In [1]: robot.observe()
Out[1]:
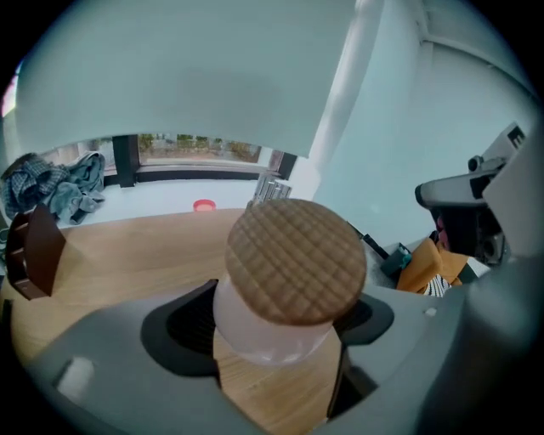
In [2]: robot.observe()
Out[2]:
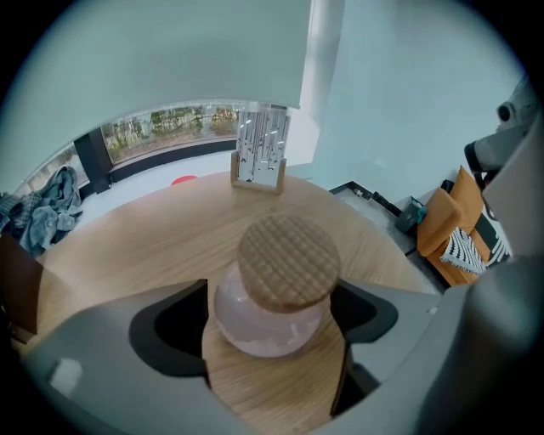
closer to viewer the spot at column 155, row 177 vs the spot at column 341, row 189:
the spot at column 155, row 177
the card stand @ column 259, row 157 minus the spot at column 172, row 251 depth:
8.5 centimetres
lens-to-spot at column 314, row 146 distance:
58.2 centimetres
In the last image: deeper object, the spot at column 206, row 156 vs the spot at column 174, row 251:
the spot at column 206, row 156
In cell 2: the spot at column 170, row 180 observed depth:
39.4 centimetres
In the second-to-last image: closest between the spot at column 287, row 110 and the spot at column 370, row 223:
the spot at column 287, row 110
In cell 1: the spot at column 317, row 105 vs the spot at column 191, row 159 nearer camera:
the spot at column 317, row 105
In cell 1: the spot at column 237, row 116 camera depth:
43.1 centimetres
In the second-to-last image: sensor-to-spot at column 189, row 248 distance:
24.3 centimetres
